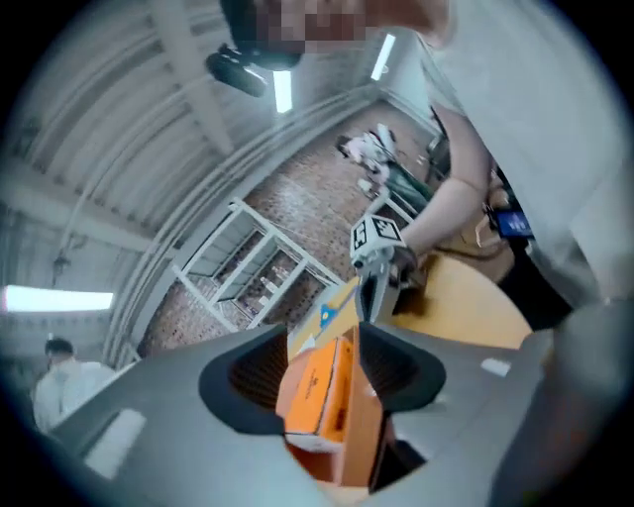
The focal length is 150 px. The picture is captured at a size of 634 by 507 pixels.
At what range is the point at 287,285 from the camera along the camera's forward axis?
1.084m

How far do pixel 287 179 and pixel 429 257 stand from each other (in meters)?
1.753

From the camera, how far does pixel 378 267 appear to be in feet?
0.795

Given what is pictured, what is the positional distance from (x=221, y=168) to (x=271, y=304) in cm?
153.6

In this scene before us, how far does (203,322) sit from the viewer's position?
1.312 meters

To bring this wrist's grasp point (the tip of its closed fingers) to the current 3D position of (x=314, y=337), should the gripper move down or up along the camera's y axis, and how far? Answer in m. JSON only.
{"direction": "down", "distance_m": 0.289}

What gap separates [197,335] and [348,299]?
1.797 metres

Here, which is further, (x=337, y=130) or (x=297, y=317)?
(x=337, y=130)

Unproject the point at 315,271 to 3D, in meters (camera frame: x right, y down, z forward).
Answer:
(-0.034, 0.198, 1.467)

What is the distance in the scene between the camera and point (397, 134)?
1.783 metres

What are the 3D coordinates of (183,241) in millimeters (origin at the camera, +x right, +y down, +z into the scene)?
(-1590, -127, 1402)

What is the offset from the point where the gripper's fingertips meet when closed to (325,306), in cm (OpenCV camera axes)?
(1.9, 17.7, 49.7)

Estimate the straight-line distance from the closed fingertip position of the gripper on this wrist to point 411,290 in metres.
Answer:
0.271

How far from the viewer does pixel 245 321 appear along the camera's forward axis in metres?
1.295

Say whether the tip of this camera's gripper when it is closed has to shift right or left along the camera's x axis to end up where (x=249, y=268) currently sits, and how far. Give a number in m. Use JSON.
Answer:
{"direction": "left", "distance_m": 0.607}

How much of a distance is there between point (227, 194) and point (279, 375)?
77.57 inches

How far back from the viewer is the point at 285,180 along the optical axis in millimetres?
1671

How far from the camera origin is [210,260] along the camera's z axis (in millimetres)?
1167

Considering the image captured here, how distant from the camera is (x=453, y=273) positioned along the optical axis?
0.220m

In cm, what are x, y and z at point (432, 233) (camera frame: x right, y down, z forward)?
(26.3, -4.4, 29.7)

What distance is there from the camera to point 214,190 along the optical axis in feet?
4.556

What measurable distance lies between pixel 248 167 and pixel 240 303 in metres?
1.573

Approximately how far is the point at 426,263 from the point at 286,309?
1.346m

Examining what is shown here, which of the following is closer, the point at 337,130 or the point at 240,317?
the point at 240,317
